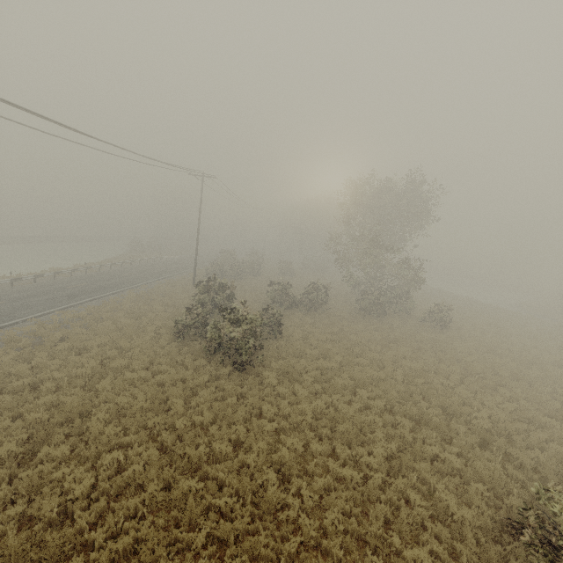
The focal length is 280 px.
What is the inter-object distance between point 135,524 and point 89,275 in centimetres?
3042

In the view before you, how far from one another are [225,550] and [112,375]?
898 centimetres

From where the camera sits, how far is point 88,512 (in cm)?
686

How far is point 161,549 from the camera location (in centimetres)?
612

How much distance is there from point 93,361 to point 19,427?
405 cm

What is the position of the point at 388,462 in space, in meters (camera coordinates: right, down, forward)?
(3.65, 6.18, 9.62)

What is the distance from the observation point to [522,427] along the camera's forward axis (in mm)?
11812

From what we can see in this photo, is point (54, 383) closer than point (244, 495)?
No

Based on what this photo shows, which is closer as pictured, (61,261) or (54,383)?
(54,383)

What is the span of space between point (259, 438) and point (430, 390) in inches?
355

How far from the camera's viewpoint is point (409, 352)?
19.0 meters

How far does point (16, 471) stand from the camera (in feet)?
25.6

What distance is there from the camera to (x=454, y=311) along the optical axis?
103 ft

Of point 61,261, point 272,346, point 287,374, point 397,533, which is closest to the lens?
point 397,533

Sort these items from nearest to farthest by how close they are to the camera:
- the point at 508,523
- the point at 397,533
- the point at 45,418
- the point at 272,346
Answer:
1. the point at 397,533
2. the point at 508,523
3. the point at 45,418
4. the point at 272,346

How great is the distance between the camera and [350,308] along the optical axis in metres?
27.6

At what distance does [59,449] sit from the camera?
831 centimetres

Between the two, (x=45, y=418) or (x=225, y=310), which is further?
(x=225, y=310)

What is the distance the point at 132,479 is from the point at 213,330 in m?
7.54
